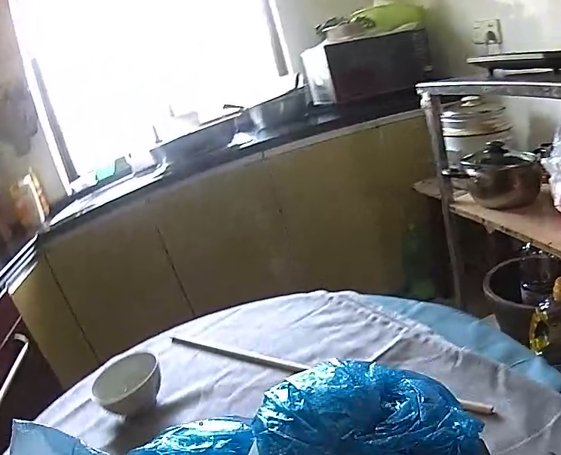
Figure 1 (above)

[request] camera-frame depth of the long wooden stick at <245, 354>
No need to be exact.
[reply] about 0.7 m
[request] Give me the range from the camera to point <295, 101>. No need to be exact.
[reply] about 1.9 m
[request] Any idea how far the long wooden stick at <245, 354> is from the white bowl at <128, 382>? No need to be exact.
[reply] about 0.2 m
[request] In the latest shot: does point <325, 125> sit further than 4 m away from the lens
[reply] nope
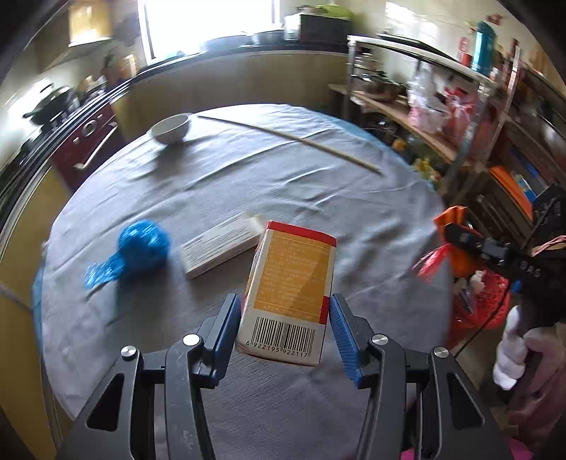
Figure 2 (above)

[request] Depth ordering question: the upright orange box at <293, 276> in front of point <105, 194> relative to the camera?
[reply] yep
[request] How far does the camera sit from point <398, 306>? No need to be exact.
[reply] about 0.2 m
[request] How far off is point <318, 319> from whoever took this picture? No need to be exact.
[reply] about 0.1 m
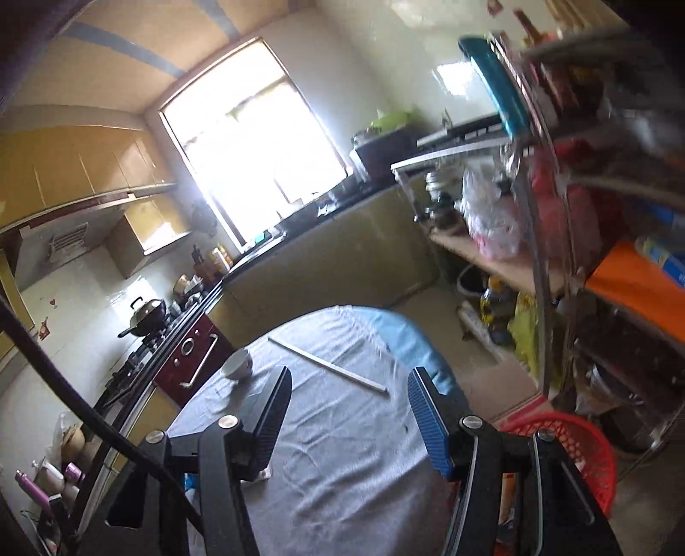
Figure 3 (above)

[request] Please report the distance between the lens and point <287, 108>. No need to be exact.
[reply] about 1.7 m
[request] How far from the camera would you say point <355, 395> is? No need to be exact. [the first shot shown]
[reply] about 0.1 m
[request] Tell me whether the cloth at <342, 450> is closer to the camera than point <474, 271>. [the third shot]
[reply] yep
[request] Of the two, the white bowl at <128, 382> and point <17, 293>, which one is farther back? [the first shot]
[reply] point <17, 293>
